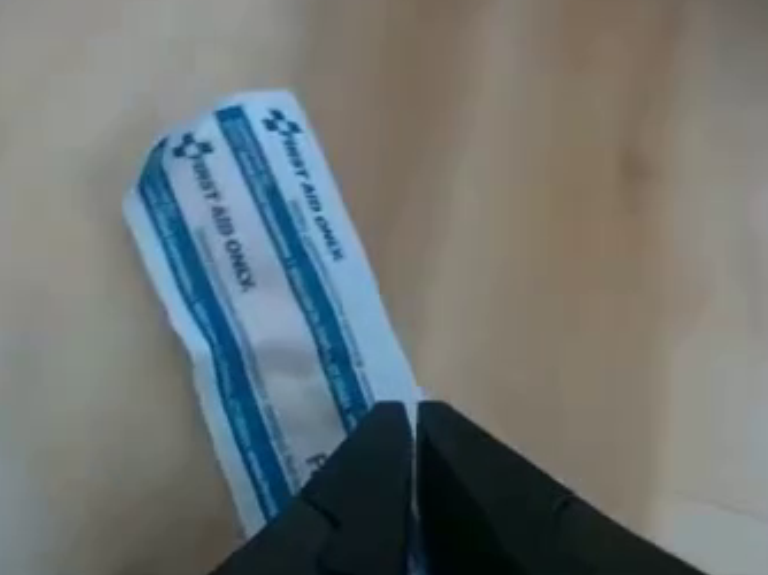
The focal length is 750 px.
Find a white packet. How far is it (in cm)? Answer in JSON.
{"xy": [233, 203], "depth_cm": 11.7}
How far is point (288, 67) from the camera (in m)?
0.136
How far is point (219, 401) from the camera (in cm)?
11.1
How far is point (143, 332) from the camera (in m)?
0.113
